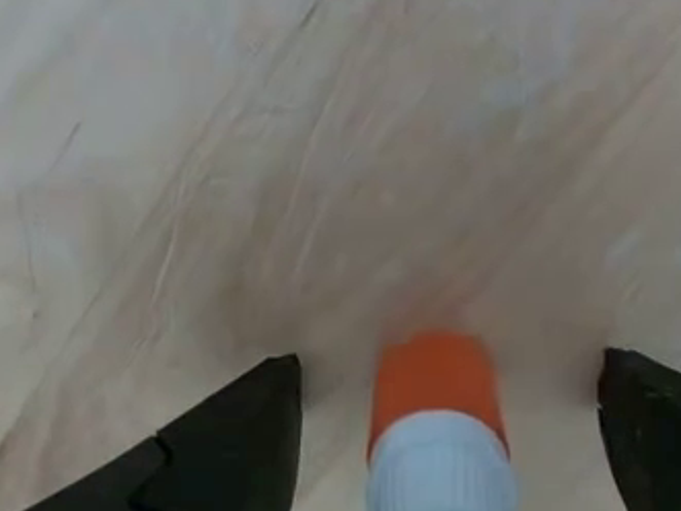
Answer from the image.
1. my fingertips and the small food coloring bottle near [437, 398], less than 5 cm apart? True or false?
True
